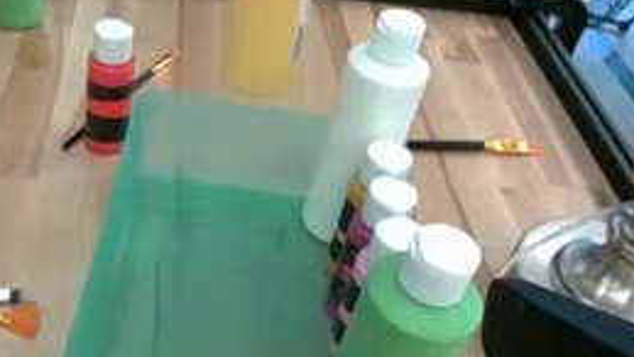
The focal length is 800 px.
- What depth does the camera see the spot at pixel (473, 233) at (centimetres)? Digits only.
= 60.3
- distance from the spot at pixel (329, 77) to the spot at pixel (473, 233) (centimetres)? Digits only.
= 20.9
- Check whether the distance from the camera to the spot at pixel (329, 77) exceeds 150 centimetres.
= no
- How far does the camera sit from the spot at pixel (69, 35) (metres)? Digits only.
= 0.693
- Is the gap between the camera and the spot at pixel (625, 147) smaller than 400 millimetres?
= no
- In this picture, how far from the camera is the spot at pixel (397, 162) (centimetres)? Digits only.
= 46.3
